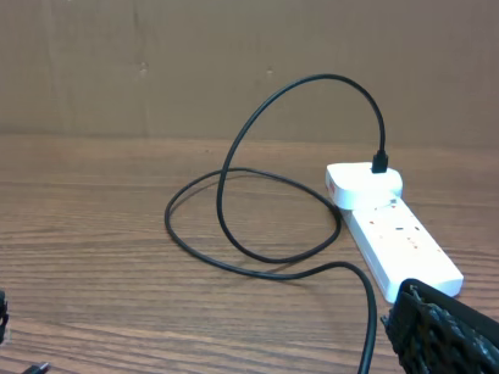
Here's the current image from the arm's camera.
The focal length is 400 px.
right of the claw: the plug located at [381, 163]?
Yes.
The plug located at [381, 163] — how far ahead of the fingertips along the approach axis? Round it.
Around 29 cm.
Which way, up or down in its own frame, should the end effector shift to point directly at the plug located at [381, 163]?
Down.
